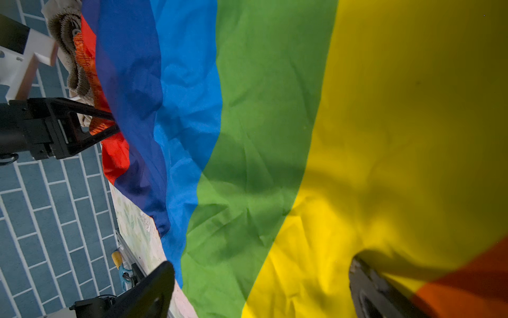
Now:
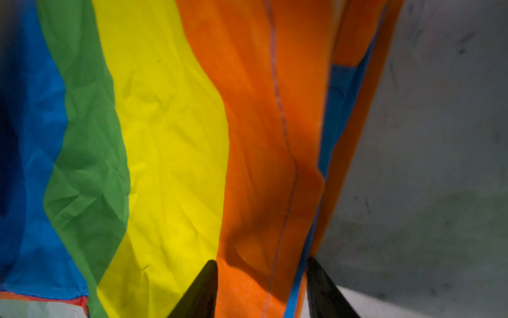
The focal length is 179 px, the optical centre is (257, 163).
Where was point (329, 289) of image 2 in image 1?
on the gripper
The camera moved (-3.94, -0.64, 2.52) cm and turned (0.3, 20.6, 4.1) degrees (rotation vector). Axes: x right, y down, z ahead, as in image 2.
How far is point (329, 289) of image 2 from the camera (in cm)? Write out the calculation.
In image 1: it moves with the camera, so can't triangulate
Depth ≈ 7.2 cm
